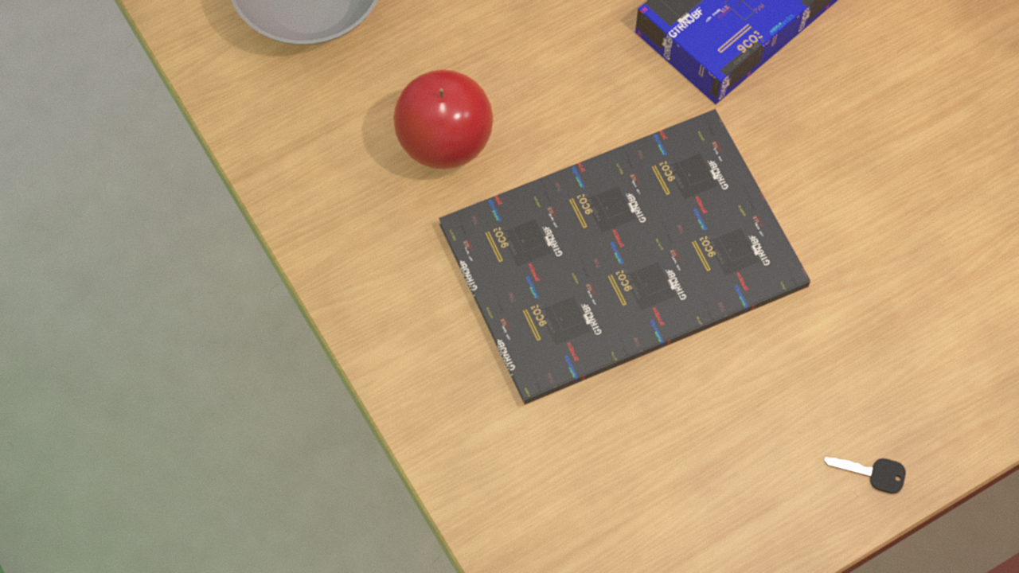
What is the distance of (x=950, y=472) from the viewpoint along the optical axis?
1.322 meters

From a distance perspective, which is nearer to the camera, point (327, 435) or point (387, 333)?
point (387, 333)

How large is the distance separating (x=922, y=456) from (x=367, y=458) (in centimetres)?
80.0

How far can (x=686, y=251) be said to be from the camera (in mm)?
1380

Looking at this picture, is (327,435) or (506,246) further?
(327,435)

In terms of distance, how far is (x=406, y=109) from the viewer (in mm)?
1373

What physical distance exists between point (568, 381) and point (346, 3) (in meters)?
0.371

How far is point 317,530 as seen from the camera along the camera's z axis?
76.82 inches

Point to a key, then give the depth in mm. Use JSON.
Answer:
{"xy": [876, 473], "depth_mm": 1318}

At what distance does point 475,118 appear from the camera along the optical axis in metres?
1.371

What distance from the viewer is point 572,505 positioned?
51.65 inches

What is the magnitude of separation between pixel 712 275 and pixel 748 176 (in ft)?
0.292

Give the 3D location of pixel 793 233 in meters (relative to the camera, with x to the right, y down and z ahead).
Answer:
(0.216, -0.040, 1.399)

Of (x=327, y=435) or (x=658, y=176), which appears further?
(x=327, y=435)

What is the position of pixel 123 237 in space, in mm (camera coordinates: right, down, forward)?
(-439, -56, 2089)

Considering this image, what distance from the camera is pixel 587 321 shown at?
4.450 ft

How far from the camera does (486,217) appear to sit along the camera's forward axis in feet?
4.562

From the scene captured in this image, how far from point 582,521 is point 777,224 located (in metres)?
0.274
